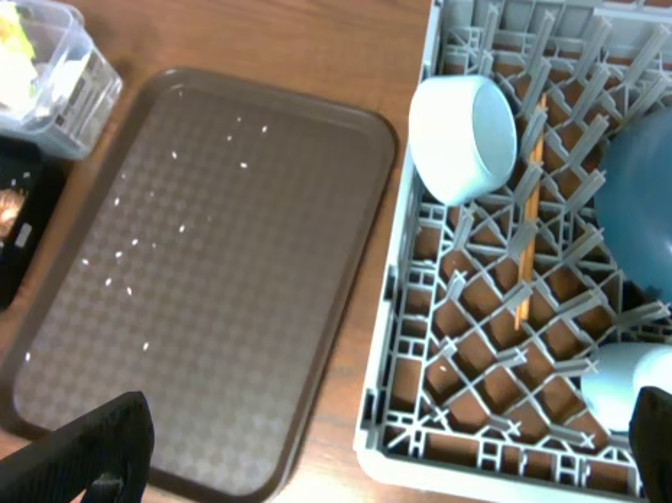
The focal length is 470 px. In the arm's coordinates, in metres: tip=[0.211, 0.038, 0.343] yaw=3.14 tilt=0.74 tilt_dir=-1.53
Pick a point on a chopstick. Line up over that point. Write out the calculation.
Chopstick: pixel (531, 211)
Going straight down, the gripper lands at: (408, 414)
Gap right in the image ≈ 0.119 m
Gap up in the image ≈ 0.186 m
Image right, in the arm's axes = (cos(yaw), sin(yaw)) = (cos(3.14), sin(3.14)) = (-1.000, 0.002)
Image up, in the arm's axes = (-sin(yaw), cos(yaw)) = (-0.002, -1.000)
Move = gap right · image right + gap up · image up = 0.119 · (-1.000, 0.002) + 0.186 · (-0.002, -1.000) = (-0.119, -0.186) m
Target = tip + move = (0.211, 0.038) + (-0.119, -0.186) = (0.092, -0.148) m
Distance to move = √((-0.119)² + (-0.186)²) = 0.221 m
Already lined up (within 0.02 m)? 0.221 ≥ 0.02, so no
